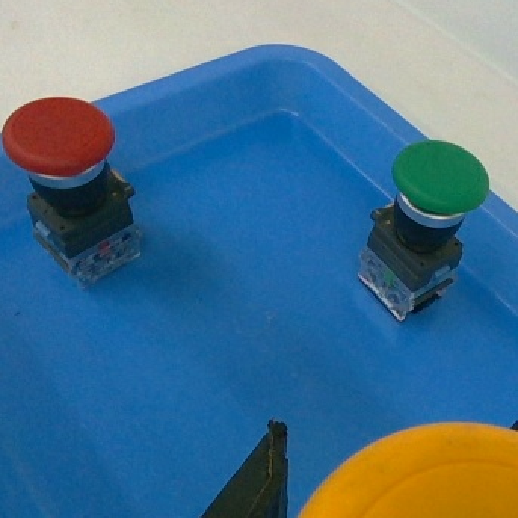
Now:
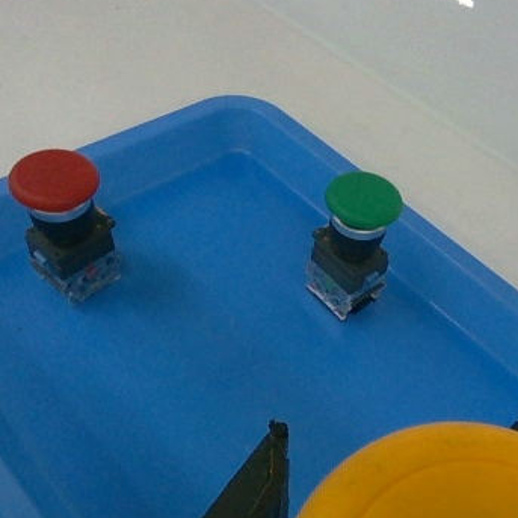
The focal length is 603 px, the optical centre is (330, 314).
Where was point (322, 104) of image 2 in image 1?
[383, 62]
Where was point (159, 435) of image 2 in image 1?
[175, 455]
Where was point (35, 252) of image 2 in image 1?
[37, 223]
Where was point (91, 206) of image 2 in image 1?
[105, 169]
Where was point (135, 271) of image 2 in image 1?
[157, 249]
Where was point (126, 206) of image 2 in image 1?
[151, 171]
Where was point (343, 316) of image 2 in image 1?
[402, 316]
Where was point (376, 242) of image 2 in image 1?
[451, 231]
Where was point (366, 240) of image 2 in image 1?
[439, 228]
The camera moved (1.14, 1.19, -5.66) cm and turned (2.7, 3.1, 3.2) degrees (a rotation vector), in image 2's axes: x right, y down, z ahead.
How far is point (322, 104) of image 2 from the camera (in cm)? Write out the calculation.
In image 1: (383, 62)
Lens distortion: small
Corrected for the turn = (383, 62) rotated by (-2.7, -3.1, -3.2) degrees = (337, 94)
Parallax in x = 337 − 322 = 15 px
Pixels from centre = 337 − 330 = 7 px
Depth = (focal length × move right − pixels from centre × move ahead) ÷ parallax = (603 × 1.14 − 7 × (-5.66)) ÷ 15 = (687.42 − (-39.62)) ÷ 15 = 727.04 ÷ 15 = 48.5 cm
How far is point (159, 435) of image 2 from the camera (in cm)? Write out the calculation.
In image 1: (175, 455)
Lens distortion: small
Corrected for the turn = (175, 455) rotated by (-2.7, -3.1, -3.2) degrees = (147, 497)
Parallax in y = 497 − 435 = 62 px
Pixels from centre = 497 − 314 = 183 px
Depth = (focal length × move down − pixels from centre × move ahead) ÷ parallax = (603 × 1.19 − 183 × (-5.66)) ÷ 62 = (717.57 − (-1035.78)) ÷ 62 = 1753.35 ÷ 62 = 28.3 cm
